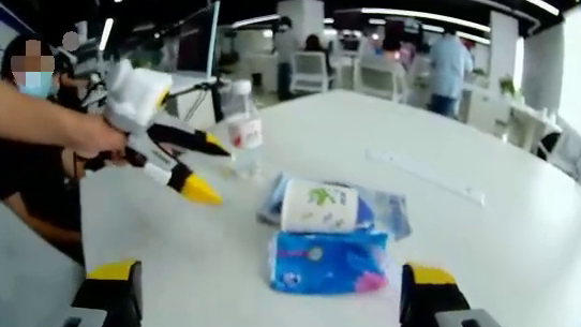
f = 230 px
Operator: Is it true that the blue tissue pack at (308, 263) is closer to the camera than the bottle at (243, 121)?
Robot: yes
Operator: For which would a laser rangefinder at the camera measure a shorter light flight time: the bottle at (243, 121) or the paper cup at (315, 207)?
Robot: the paper cup
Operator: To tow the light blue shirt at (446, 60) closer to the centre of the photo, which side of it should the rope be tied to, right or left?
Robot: left
